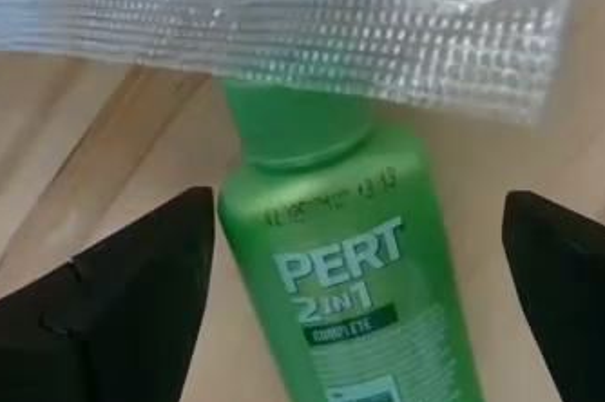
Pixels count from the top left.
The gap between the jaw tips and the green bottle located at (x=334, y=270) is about 1.8 centimeters.
